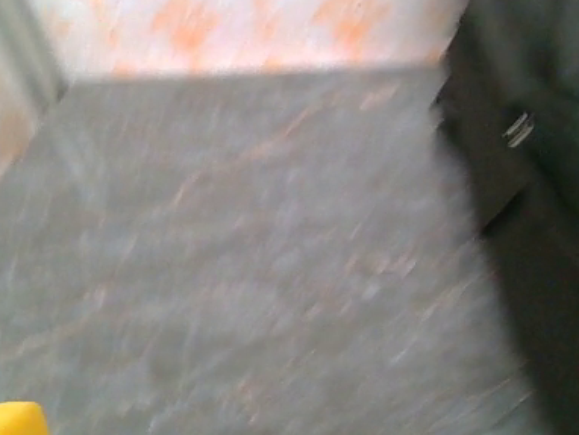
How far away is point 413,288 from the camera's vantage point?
1.031ft

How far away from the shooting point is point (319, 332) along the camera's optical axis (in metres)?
0.30

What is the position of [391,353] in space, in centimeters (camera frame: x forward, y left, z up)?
(28.8, -5.0, -6.6)

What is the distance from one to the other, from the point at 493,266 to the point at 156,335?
183 millimetres

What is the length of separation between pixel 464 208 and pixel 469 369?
0.11m

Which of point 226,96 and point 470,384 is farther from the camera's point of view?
point 226,96

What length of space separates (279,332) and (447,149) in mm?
172

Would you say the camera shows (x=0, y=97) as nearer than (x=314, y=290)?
No

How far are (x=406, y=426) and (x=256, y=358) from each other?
81 mm

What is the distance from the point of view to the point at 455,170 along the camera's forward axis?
1.229 feet

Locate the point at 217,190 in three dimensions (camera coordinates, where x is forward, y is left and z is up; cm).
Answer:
(39.9, 4.7, 1.8)

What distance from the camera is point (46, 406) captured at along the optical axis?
30.2 cm

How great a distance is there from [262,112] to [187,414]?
24.6 centimetres

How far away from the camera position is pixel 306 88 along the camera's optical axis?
47.2 cm

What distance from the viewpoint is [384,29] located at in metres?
0.48

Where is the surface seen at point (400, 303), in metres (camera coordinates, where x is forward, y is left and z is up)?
(0.308, -0.058, -0.045)

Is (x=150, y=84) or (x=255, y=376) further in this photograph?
(x=150, y=84)

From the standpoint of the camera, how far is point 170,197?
0.40 metres

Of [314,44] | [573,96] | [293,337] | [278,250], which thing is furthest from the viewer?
[314,44]

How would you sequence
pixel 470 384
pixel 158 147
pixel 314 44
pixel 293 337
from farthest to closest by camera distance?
pixel 314 44, pixel 158 147, pixel 293 337, pixel 470 384

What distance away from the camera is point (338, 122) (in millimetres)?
434

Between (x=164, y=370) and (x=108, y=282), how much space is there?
0.252 feet

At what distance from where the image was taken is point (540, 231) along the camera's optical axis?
219 millimetres
